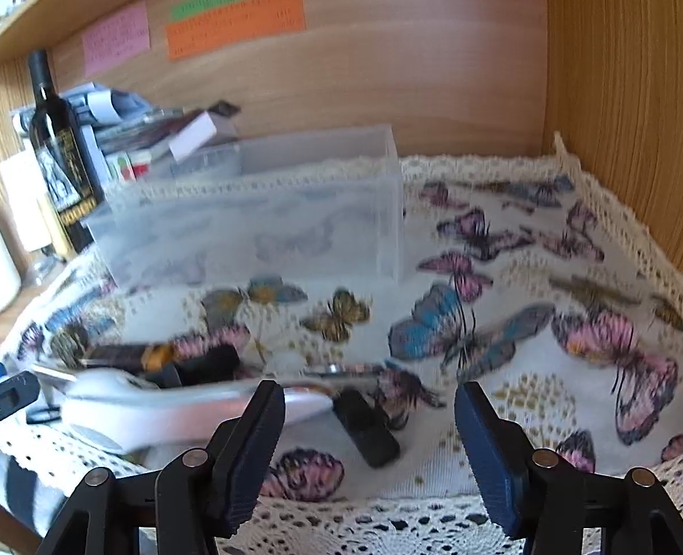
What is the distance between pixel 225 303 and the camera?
0.238 metres

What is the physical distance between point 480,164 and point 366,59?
0.199 metres

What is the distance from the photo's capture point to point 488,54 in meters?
0.358

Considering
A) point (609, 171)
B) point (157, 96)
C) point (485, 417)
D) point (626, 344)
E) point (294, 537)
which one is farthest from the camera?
point (157, 96)

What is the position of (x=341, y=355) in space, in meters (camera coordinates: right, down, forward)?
(0.000, 0.042, 0.191)

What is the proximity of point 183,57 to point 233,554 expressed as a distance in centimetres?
55.3

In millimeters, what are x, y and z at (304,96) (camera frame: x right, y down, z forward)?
(-53, -243, 431)

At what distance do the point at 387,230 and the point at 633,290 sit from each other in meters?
0.191

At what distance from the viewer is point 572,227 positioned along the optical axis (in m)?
0.278

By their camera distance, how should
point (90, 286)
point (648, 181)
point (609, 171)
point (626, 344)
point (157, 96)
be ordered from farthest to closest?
1. point (157, 96)
2. point (90, 286)
3. point (609, 171)
4. point (648, 181)
5. point (626, 344)

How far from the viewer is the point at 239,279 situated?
25.9 centimetres

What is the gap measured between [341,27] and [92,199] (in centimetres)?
37.9

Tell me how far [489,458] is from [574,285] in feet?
0.580

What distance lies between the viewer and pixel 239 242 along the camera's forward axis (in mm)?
239

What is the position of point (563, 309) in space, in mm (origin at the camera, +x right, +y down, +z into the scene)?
(123, 16, 168)

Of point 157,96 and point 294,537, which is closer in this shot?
point 294,537

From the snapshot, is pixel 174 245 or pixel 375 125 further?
pixel 375 125

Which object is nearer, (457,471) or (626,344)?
(457,471)

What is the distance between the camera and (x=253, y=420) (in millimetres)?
86

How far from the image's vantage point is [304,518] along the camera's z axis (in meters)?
0.111

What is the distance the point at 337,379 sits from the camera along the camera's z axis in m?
0.177

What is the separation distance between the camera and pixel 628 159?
216 mm
